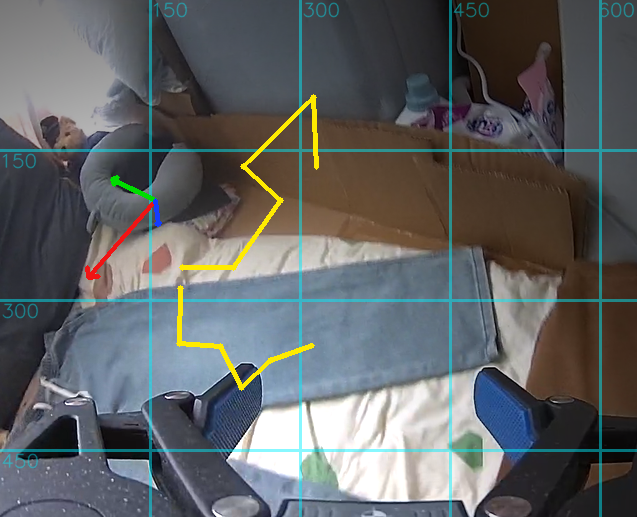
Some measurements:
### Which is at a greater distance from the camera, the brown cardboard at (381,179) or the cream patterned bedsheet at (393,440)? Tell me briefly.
The brown cardboard, I'd say.

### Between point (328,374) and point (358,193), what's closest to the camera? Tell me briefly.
Looks like point (328,374).

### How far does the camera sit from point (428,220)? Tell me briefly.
Maybe 0.767 m.

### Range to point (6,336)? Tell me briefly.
0.858 m or so.

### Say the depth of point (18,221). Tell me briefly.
0.853 m, roughly.

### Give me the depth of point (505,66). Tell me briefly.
Somewhere near 0.762 m.

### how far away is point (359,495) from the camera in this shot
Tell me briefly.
Maybe 0.564 m.

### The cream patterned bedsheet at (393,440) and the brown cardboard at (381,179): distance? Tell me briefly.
Roughly 0.420 m in a straight line.

